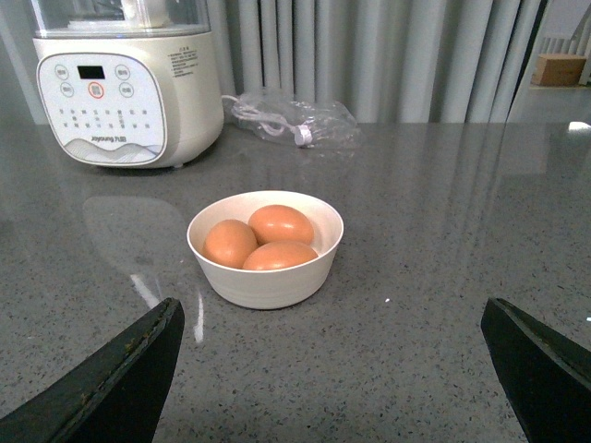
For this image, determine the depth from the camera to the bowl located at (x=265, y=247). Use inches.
About 10.2 inches.
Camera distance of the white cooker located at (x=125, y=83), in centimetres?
About 40.8 centimetres.
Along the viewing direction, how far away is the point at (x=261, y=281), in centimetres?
About 23.6 centimetres.
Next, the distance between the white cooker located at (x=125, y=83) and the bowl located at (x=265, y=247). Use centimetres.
About 28.5 centimetres.
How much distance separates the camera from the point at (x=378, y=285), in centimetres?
About 28.9 centimetres.
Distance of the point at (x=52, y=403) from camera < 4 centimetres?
Nope.
